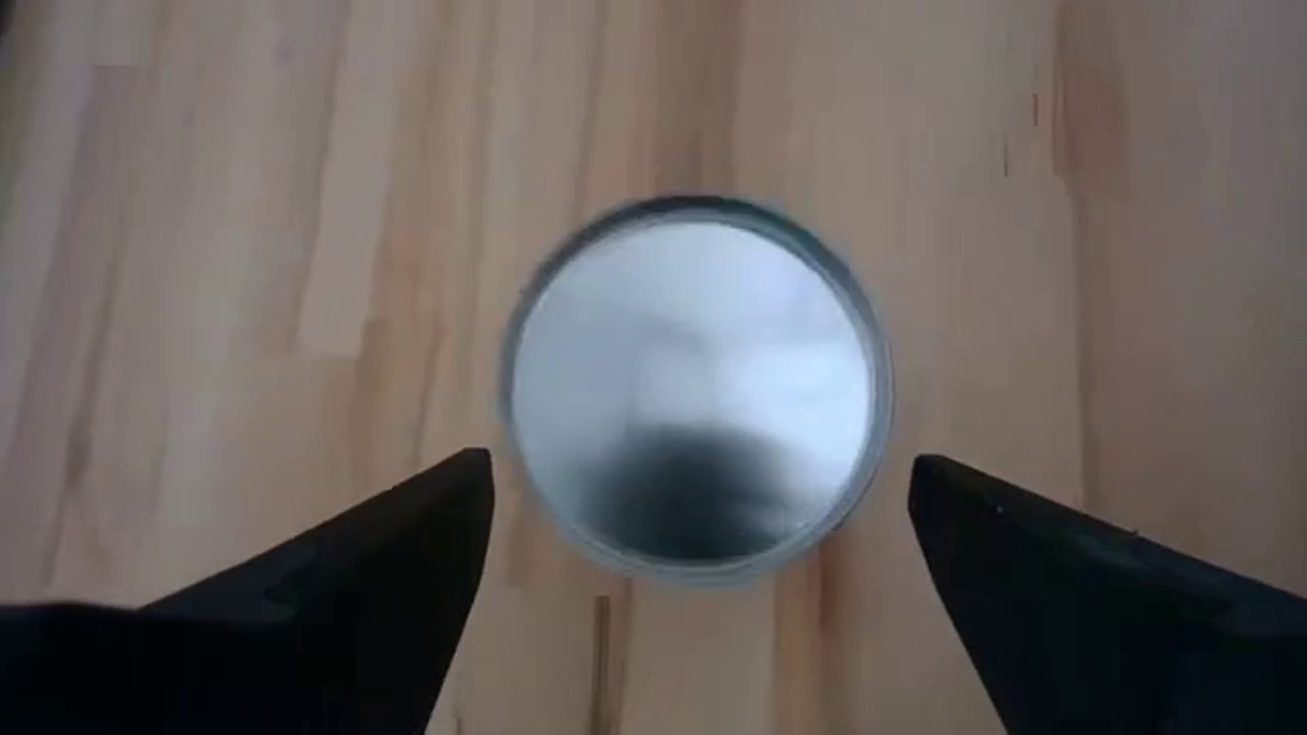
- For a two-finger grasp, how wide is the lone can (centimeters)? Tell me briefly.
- From the image, the width of the lone can is estimated at 6.9 cm.
